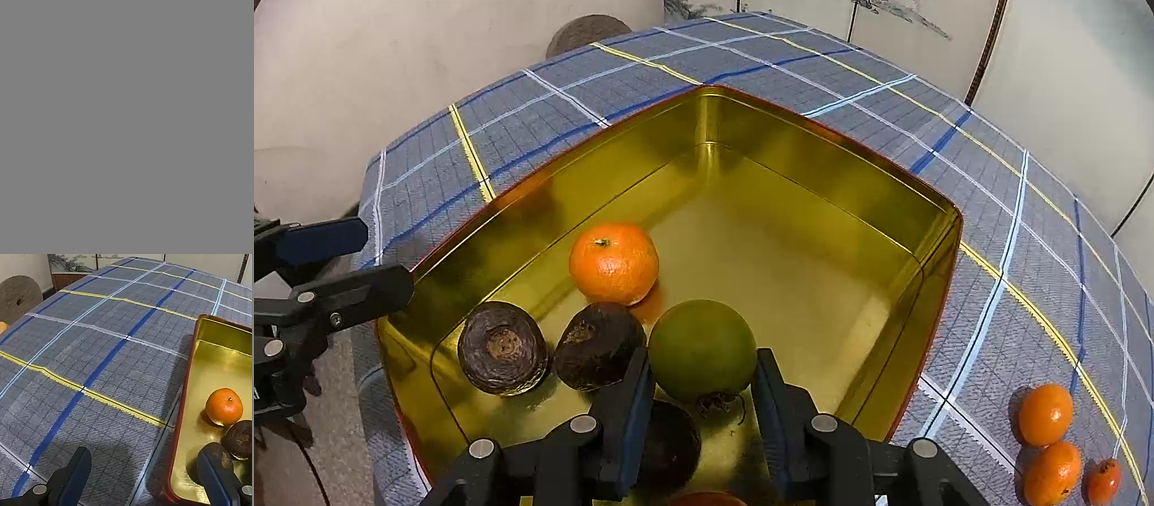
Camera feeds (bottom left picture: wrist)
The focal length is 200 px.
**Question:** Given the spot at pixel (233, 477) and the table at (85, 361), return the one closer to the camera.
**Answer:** The spot at pixel (233, 477).

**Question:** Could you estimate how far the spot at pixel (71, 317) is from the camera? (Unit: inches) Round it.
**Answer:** Around 13 in.

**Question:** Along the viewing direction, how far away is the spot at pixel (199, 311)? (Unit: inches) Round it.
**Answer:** Around 14 in.

